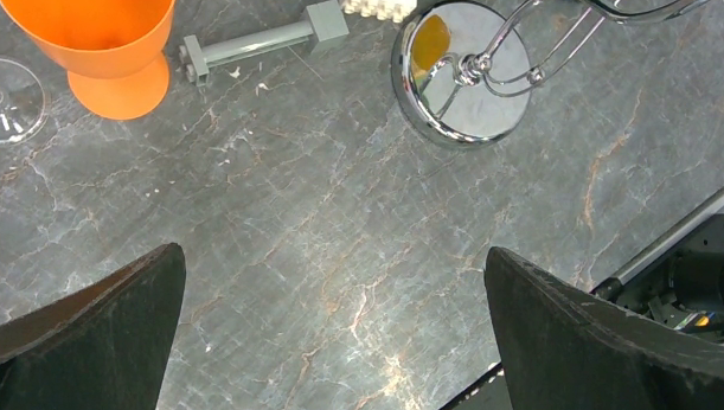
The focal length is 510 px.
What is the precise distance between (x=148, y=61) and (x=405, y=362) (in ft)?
1.075

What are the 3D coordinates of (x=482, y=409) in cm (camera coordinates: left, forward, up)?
(-11.3, 48.7, -19.2)

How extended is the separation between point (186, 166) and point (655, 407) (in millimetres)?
388

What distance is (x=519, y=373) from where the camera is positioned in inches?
4.81

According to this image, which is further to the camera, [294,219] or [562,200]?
[562,200]

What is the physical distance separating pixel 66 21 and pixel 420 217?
0.318 metres

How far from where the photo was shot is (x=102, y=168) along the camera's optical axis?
1.270 feet

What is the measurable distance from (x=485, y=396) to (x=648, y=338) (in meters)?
0.440

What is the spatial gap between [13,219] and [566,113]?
1.702 ft

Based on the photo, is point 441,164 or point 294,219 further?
point 441,164

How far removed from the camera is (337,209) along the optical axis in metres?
0.451

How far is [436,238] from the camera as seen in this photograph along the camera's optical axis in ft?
1.587

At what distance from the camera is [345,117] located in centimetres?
45.9

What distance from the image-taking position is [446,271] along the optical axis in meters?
0.485

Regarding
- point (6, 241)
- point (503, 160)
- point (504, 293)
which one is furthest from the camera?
point (503, 160)

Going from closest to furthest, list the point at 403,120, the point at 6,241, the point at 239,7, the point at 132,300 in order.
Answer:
1. the point at 132,300
2. the point at 6,241
3. the point at 239,7
4. the point at 403,120

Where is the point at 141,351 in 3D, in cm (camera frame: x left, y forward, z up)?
(5.0, 11.4, -3.3)

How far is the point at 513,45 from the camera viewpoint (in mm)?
501

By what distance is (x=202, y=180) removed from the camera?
412mm

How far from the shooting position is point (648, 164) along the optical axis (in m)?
0.584

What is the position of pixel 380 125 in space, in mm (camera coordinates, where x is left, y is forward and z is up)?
(-17, 471, 74)

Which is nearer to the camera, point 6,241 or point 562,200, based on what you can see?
point 6,241
